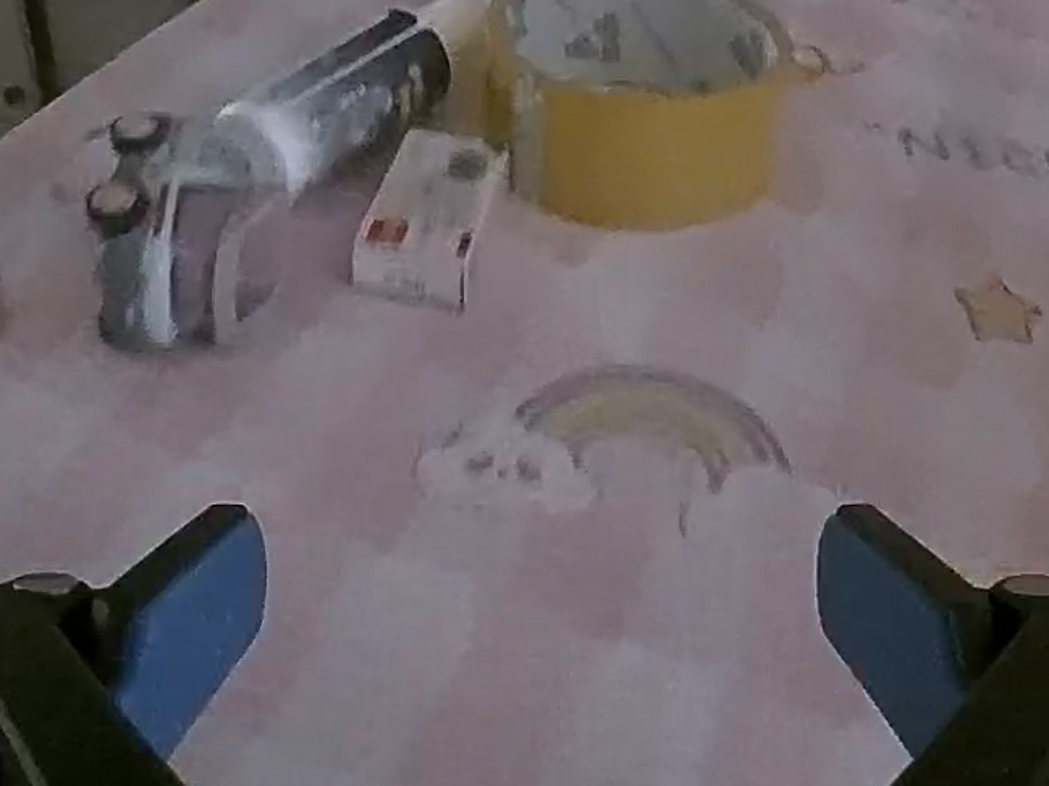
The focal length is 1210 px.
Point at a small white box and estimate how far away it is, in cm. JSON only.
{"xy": [427, 217], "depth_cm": 32.0}
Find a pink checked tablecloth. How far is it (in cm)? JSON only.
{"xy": [904, 298], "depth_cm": 32.9}
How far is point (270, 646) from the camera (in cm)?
23.6
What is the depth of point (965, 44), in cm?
44.1
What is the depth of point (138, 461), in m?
0.270
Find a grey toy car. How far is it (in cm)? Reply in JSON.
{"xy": [168, 249], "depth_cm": 27.6}
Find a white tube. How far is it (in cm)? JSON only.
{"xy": [338, 104], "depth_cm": 33.6}
